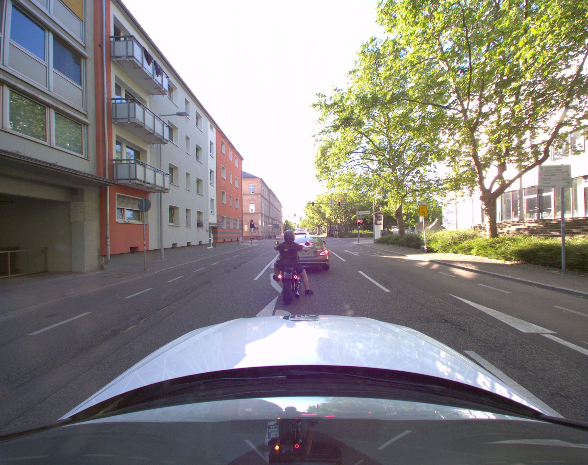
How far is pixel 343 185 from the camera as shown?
27.0 metres

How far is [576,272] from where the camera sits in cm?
701

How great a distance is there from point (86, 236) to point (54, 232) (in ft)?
4.86

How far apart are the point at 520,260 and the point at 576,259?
1.97 m

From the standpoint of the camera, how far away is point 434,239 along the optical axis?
577 inches

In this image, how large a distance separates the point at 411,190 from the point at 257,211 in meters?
34.3

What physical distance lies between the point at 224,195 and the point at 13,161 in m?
19.0

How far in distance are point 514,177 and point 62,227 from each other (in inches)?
790

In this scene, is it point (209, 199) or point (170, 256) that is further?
point (209, 199)

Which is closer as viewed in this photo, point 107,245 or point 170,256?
point 107,245

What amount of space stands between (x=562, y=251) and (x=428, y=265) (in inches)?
155

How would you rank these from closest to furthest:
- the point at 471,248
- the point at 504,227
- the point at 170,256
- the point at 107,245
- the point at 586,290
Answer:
the point at 586,290 < the point at 107,245 < the point at 471,248 < the point at 170,256 < the point at 504,227

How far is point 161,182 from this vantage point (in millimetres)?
11814

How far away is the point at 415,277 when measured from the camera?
7.37 metres

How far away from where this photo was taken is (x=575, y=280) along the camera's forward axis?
623cm

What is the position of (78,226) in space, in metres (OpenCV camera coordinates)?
(-8.84, -0.19, 8.87)

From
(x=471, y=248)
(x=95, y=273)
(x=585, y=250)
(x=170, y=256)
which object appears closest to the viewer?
(x=585, y=250)

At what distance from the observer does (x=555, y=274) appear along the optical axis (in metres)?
6.95

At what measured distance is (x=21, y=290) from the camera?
6285 mm

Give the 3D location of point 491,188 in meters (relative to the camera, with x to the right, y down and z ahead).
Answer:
(9.50, -2.06, 10.82)

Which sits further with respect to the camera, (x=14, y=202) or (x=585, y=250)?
(x=14, y=202)

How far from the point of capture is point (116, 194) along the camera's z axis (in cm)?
1018

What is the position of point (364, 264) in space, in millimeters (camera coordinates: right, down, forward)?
(3079, 1535, 10196)
